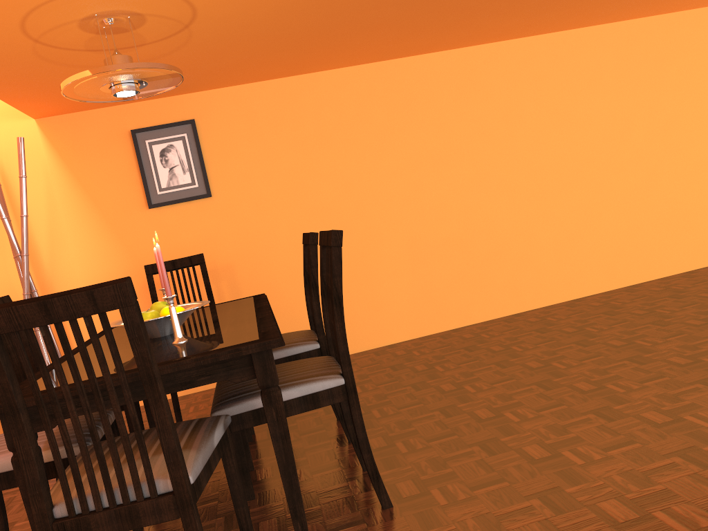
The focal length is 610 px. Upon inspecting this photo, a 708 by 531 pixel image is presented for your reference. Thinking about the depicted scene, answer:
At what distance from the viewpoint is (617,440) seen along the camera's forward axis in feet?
6.10

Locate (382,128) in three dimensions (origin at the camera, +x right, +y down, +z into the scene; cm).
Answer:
(18, -84, 376)

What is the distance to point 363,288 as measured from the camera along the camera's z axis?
12.4 ft

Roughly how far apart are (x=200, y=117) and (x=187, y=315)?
1938 mm

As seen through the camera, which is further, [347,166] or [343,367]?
[347,166]

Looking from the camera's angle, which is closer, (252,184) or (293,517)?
(293,517)

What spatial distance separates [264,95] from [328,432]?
208 centimetres

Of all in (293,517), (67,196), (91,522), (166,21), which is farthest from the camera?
(67,196)

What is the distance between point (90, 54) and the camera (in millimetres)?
2571

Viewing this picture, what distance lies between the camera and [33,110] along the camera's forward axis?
3227 millimetres

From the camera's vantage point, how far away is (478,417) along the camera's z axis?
2284mm

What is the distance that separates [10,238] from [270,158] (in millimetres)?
1446

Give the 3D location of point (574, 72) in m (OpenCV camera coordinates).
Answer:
(1.42, -1.24, 3.96)

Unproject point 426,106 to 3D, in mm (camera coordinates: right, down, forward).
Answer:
(447, -983, 3796)

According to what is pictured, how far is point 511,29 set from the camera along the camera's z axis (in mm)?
3618

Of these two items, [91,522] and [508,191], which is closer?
[91,522]

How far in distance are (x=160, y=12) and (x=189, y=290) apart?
1.72 meters

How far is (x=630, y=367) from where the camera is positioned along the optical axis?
97.7 inches

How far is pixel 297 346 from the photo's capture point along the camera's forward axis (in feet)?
7.38

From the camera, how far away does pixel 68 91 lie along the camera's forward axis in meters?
2.20

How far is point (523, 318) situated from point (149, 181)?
2.37 metres

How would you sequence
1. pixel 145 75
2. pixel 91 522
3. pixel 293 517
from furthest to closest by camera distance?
pixel 145 75 > pixel 293 517 > pixel 91 522

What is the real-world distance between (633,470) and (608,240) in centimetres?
267
